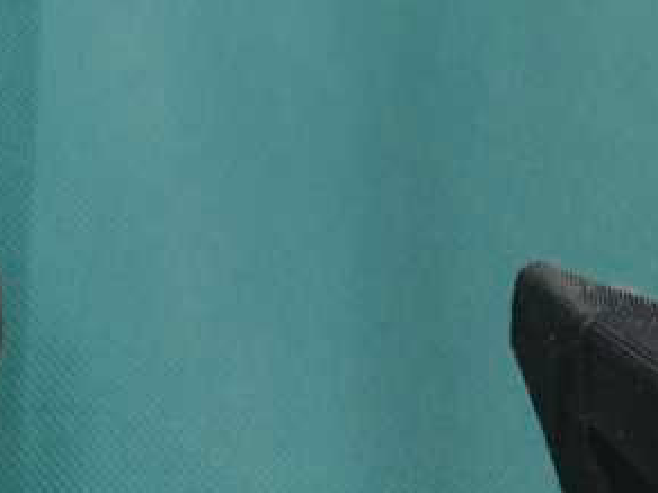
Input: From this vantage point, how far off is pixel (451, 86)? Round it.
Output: Pixel (451, 86) is at a depth of 27 centimeters.
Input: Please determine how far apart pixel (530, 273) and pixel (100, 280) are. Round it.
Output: Measured point to point, pixel (530, 273) and pixel (100, 280) are 11 centimeters apart.
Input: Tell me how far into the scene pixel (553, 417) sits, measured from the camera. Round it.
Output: Pixel (553, 417) is at a depth of 15 centimeters.
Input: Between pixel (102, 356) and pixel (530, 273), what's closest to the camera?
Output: Of pixel (102, 356) and pixel (530, 273), the camera is closer to pixel (530, 273).
